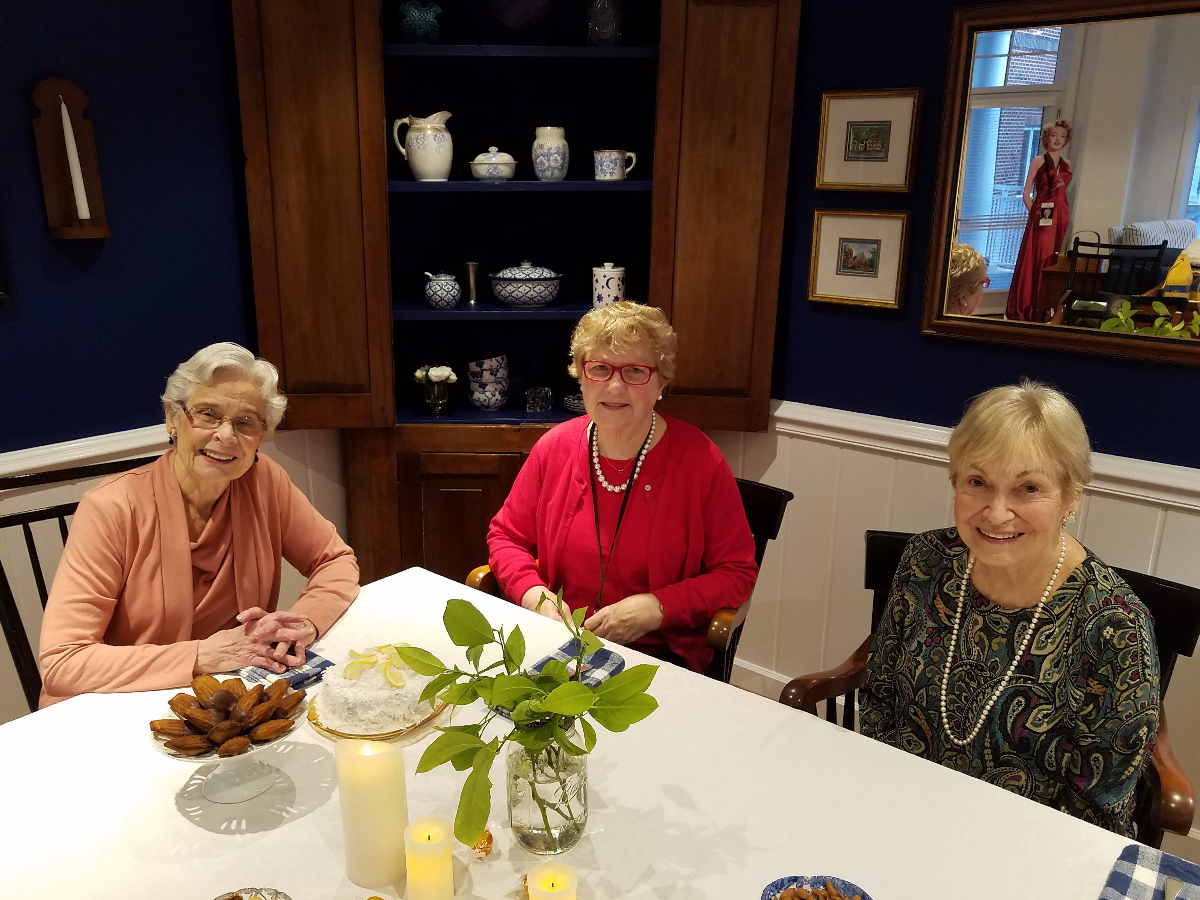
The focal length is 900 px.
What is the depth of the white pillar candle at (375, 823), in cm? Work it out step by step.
Edges: (366, 740), (379, 887)
Physical size ≈ 16.7 cm
Size in pixels = sqrt((379 - 366)^2 + (887 - 740)^2) = 148 px
Distance = focal length * physical size / size in pixels = 900 * 16.7 / 148 = 101.6 cm
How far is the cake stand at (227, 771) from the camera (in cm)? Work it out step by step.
Edges: (151, 742), (304, 722)
Physical size ≈ 20.0 cm
Size in pixels = sqrt((304 - 151)^2 + (742 - 722)^2) = 154 px
Distance = focal length * physical size / size in pixels = 900 * 20.0 / 154 = 116.9 cm
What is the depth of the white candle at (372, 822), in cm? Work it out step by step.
Edges: (367, 740), (381, 887)
Physical size ≈ 16.7 cm
Size in pixels = sqrt((381 - 367)^2 + (887 - 740)^2) = 148 px
Distance = focal length * physical size / size in pixels = 900 * 16.7 / 148 = 101.6 cm
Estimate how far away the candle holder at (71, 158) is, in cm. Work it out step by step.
Edges: (54, 78), (80, 238)
Physical size ≈ 33.0 cm
Size in pixels = sqrt((80 - 54)^2 + (238 - 78)^2) = 162 px
Distance = focal length * physical size / size in pixels = 900 * 33.0 / 162 = 183.3 cm
